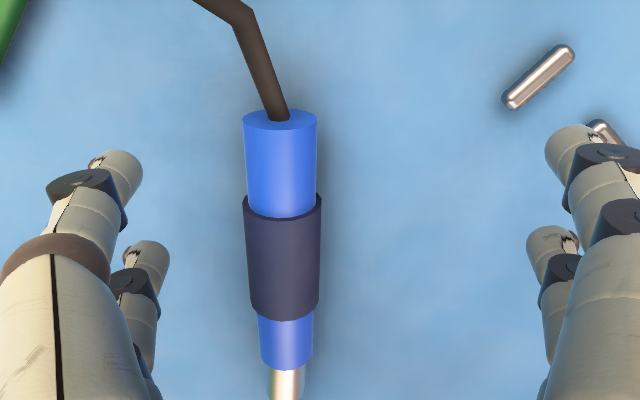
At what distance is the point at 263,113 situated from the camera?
0.149m

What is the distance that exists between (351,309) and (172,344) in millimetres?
110

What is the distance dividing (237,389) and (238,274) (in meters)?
0.094

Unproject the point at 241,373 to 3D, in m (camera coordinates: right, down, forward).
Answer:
(-0.049, 0.108, 0.239)

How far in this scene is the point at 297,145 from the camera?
136mm

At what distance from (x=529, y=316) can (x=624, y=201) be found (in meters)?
0.153

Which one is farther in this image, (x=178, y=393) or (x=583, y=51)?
(x=178, y=393)

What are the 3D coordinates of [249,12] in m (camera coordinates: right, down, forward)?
(-0.020, -0.054, 0.110)

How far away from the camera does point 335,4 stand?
140mm

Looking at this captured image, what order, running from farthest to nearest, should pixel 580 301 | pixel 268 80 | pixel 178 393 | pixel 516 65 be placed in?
pixel 178 393, pixel 516 65, pixel 268 80, pixel 580 301

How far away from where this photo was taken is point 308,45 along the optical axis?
14.7 centimetres

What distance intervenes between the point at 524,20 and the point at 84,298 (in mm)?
158

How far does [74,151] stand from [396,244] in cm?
15.4

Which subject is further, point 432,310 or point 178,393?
point 178,393

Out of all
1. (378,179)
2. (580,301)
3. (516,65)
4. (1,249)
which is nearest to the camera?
(580,301)

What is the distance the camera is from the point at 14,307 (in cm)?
6.1

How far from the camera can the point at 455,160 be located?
6.54 inches

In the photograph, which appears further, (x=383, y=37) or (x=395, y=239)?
(x=395, y=239)

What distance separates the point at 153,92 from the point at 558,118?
0.541ft

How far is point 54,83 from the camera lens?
6.22 inches

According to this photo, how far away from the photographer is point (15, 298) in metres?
0.063

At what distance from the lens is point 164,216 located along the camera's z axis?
7.34 inches

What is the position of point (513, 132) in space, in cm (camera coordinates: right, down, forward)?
(8.0, -2.8, 15.9)
